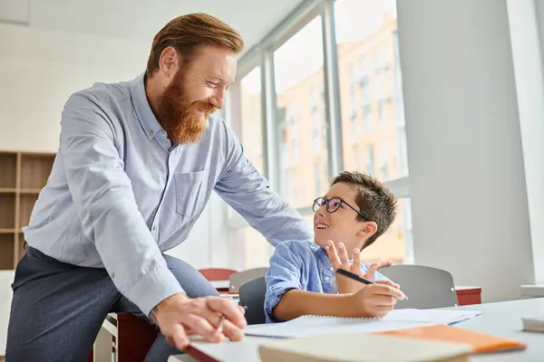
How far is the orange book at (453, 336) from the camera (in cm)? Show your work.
Edges: (381, 333), (526, 345)
True size ≈ 18.6 cm
Apparent size = √((526 − 381)² + (345 − 333)²) = 145 px
Focal length ≈ 530 px
Distance from the camera = focal length × true size ÷ apparent size = 530 × 18.6 ÷ 145 = 68.0 cm
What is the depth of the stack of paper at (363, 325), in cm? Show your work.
Edges: (244, 331), (481, 313)
True size ≈ 39.5 cm
Apparent size = √((481 − 244)² + (331 − 313)²) = 238 px
Distance from the camera = focal length × true size ÷ apparent size = 530 × 39.5 ÷ 238 = 88.0 cm
